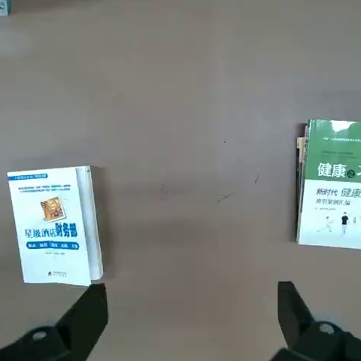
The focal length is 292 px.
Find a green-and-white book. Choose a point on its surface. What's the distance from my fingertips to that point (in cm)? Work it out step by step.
Where the fingertips would meet: pixel (194, 283), depth: about 15.6 cm
Green-and-white book: pixel (352, 184), depth: about 54.4 cm
Ahead = object depth - fingertip depth = 54.4 - 15.6 = 38.8 cm
Right of the fingertips: about 27.4 cm
Down from the fingertips: about -4.9 cm
Distance = sqrt(ahead^2 + right^2 + down^2) = sqrt(38.8^2 + 27.4^2 + (-4.9)^2) = 47.8 cm
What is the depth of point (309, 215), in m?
0.557
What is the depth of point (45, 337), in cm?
9.5
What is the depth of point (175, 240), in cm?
61.4
